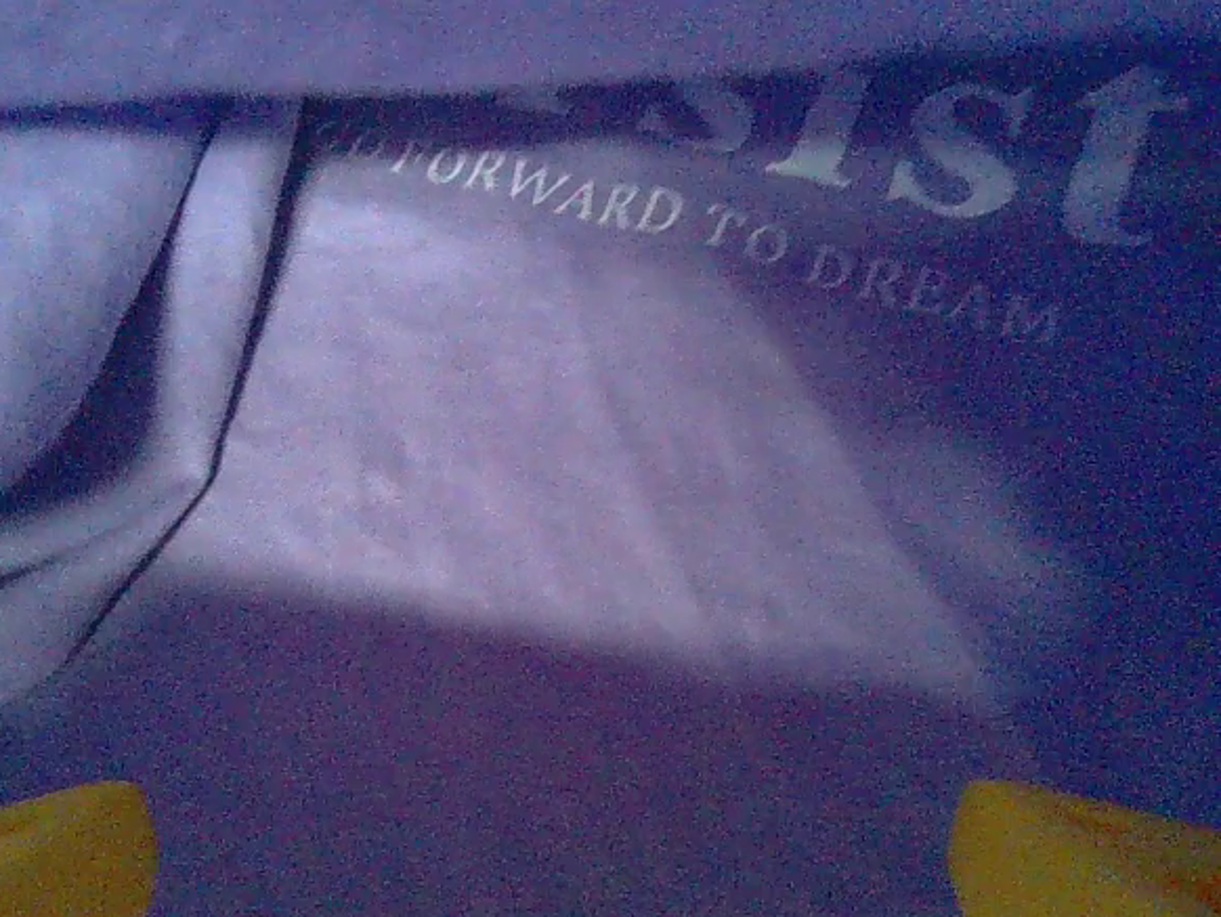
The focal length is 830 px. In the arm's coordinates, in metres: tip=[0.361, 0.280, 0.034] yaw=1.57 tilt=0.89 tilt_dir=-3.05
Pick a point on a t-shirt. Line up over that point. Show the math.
T-shirt: at (542, 462)
Where the gripper would land: (572, 837)
Offset right in the picture ≈ -0.004 m
Offset up in the picture ≈ 0.059 m
Picture right, in the arm's axes = (cos(yaw), sin(yaw)) = (cos(1.57), sin(1.57)) = (0.001, 1.000)
Picture up, in the arm's axes = (-sin(yaw), cos(yaw)) = (-1.000, 0.001)
Move = offset right · picture right + offset up · picture up = -0.004 · (0.001, 1.000) + 0.059 · (-1.000, 0.001) = (-0.059, -0.004) m
New position = tip + move = (0.361, 0.280) + (-0.059, -0.004) = (0.302, 0.276) m
Length of the move = √((-0.059)² + (-0.004)²) = 0.059 m
Lined up to begin with (within 0.02 m)? 0.059 ≥ 0.02, so no
